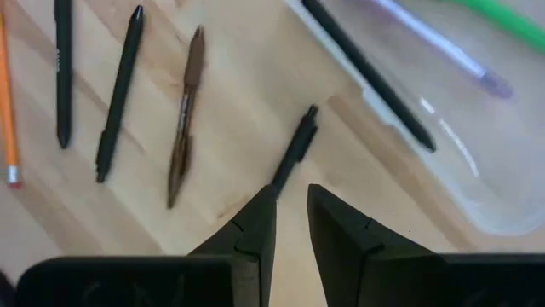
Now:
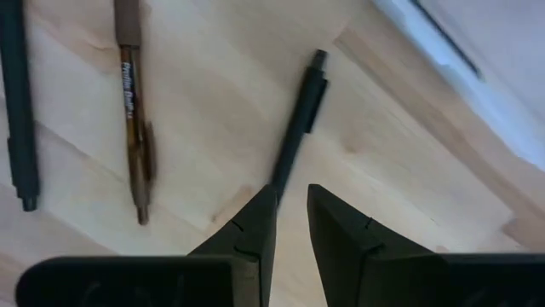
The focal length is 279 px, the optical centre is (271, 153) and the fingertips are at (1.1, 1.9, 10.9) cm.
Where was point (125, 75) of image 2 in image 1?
[183, 102]
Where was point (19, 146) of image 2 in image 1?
[107, 136]
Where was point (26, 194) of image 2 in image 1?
[101, 171]
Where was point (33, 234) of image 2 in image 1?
[96, 202]
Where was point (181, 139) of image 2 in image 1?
[209, 152]
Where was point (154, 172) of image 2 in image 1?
[186, 172]
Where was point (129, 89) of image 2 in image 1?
[184, 111]
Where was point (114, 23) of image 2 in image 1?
[185, 69]
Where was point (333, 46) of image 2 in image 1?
[326, 104]
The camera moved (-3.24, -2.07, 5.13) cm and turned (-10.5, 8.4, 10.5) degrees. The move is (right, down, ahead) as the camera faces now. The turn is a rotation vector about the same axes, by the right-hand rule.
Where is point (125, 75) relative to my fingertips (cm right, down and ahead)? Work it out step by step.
In image 1: (183, 102)
Lens distortion: small, but the parallax is too slight for a reliable depth
Estimated depth: about 14.1 cm
Right of the camera = (x - centre x) * depth / focal length = (125 - 271) * 14.1 / 279 = -7.4 cm
Down from the camera = (y - centre y) * depth / focal length = (75 - 153) * 14.1 / 279 = -3.9 cm
Offset = (right, down, depth) - fingertips = (-7.4, -3.9, 14.1) - (1.1, 1.9, 10.9) = (-8.5, -5.8, 3.2) cm
Is that point where the fingertips would close? no
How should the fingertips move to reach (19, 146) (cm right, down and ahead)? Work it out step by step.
In image 1: (107, 136)
Lens distortion: small
With the camera's turn undone = (107, 136) rotated by (10.5, -8.4, -10.5) degrees = (37, 118)
Disparity in y = 118 - 146 = -28 px
Pixels from centre = 118 - 153 = -35 px
Depth = (focal length * move down - pixels from centre * move ahead) / disparity = (279 * (-2.07) - (-35) * 5.13) / (-28) = (-577.53 - (-179.55)) / (-28) = -397.98 / (-28) = 14.2 cm
Right of the camera: about -13.1 cm
Down from the camera: about -0.4 cm
Offset = (right, down, depth) - fingertips = (-13.1, -0.4, 14.2) - (1.1, 1.9, 10.9) = (-14.2, -2.3, 3.3) cm
Is that point where the fingertips would close? no
